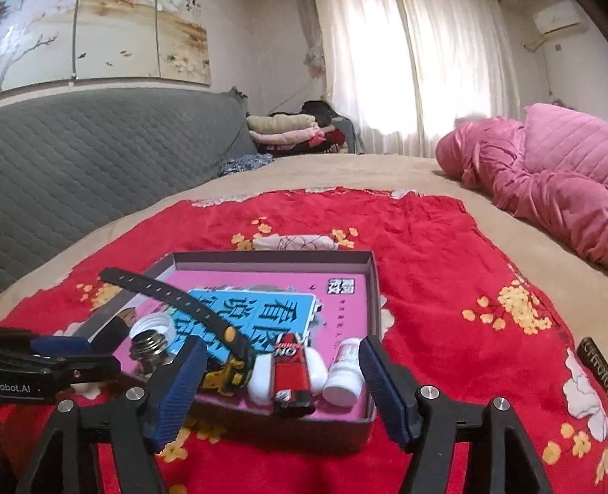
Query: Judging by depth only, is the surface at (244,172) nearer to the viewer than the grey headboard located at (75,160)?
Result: no
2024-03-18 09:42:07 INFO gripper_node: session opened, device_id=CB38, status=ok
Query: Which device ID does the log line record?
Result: CB38
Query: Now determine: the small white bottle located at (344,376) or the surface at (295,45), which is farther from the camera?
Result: the surface at (295,45)
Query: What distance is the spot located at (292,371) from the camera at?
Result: 5.9 in
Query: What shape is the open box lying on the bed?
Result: Rectangular
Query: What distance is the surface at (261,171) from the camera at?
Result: 50.1 in
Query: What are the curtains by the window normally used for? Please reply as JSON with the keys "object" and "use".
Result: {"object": "curtains", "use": "covering a window to block light and give privacy"}
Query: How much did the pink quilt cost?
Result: Can't tell from the photo
